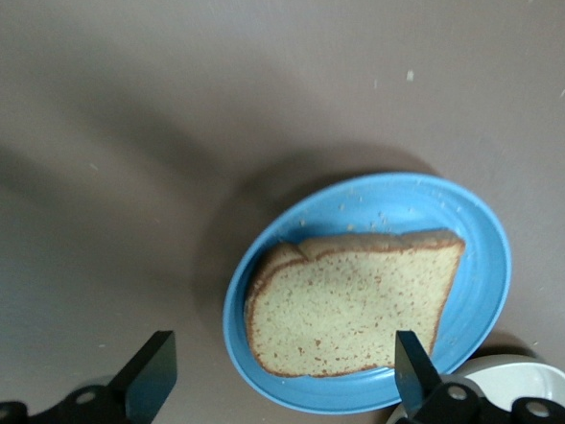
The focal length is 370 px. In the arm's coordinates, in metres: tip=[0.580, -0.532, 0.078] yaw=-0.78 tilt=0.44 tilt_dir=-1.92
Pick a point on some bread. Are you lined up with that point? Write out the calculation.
Bread: at (355, 305)
Going straight down, the gripper lands at: (271, 254)
Gap right in the image ~ 0.051 m
Gap up in the image ~ -0.045 m
Image right, in the arm's axes = (cos(yaw), sin(yaw)) = (cos(-0.78), sin(-0.78)) = (0.711, -0.703)
Image up, in the arm's axes = (-sin(yaw), cos(yaw)) = (0.703, 0.711)
Move = gap right * image right + gap up * image up = 0.051 * (0.711, -0.703) + (-0.045) * (0.703, 0.711) = (0.005, -0.068) m
Target = tip + move = (0.580, -0.532) + (0.005, -0.068) = (0.585, -0.600) m
Length of the move = sqrt(0.005**2 + (-0.068)**2) = 0.068 m
Lined up (within 0.02 m)? 0.068 >= 0.02, so no
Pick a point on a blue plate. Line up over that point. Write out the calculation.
Blue plate: at (484, 251)
Going straight down, the gripper lands at: (271, 254)
Gap right in the image ~ 0.146 m
Gap up in the image ~ -0.022 m
Image right, in the arm's axes = (cos(yaw), sin(yaw)) = (cos(-0.78), sin(-0.78)) = (0.711, -0.703)
Image up, in the arm's axes = (-sin(yaw), cos(yaw)) = (0.703, 0.711)
Move = gap right * image right + gap up * image up = 0.146 * (0.711, -0.703) + (-0.022) * (0.703, 0.711) = (0.088, -0.118) m
Target = tip + move = (0.580, -0.532) + (0.088, -0.118) = (0.668, -0.650) m
Length of the move = sqrt(0.088**2 + (-0.118)**2) = 0.147 m
Already lined up (within 0.02 m)? 0.147 >= 0.02, so no
